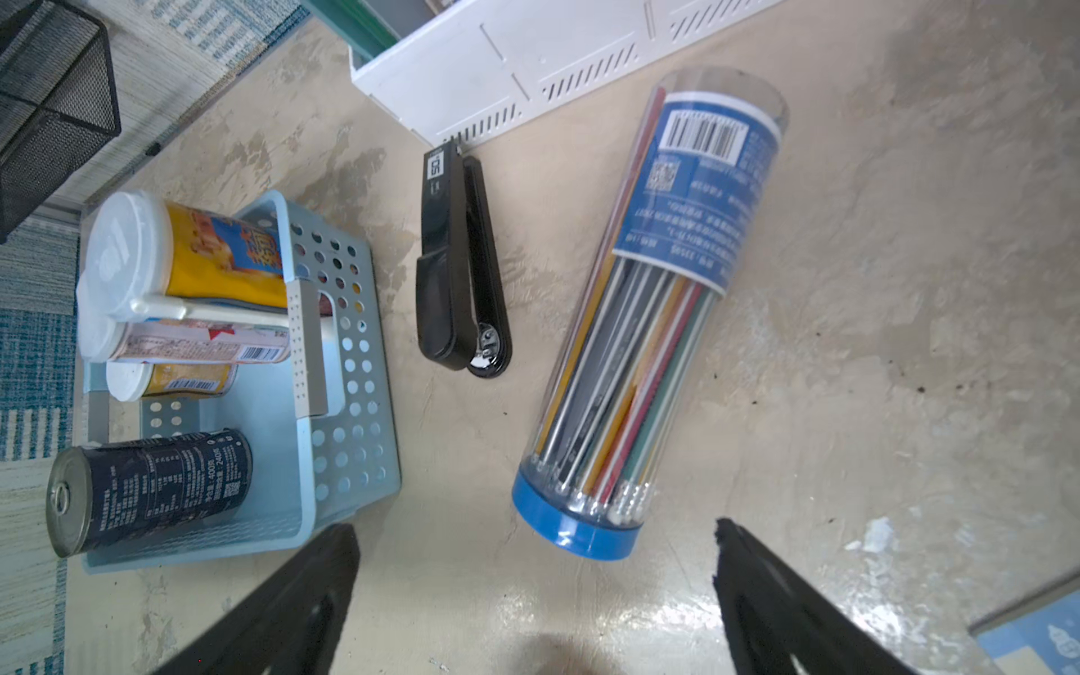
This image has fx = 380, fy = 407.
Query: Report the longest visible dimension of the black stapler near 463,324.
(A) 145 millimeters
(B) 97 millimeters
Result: A
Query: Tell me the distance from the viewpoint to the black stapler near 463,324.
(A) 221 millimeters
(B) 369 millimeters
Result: A
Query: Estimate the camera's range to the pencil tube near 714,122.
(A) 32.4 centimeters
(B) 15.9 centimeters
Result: B
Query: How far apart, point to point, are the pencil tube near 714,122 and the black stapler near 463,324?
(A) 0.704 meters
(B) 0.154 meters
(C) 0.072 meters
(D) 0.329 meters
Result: B
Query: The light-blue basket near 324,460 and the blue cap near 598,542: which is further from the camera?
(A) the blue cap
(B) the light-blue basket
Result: B
